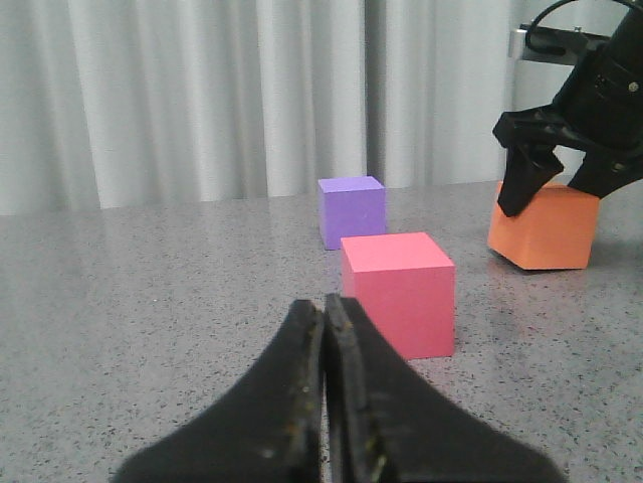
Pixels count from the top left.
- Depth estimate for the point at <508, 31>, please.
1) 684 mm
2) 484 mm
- 1) 684 mm
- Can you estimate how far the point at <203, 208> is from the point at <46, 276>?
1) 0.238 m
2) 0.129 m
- 1) 0.238 m
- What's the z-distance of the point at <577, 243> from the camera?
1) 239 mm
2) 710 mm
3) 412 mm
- 3) 412 mm
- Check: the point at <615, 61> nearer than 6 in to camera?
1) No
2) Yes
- 1) No
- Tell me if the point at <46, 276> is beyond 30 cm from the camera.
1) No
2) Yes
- 2) Yes
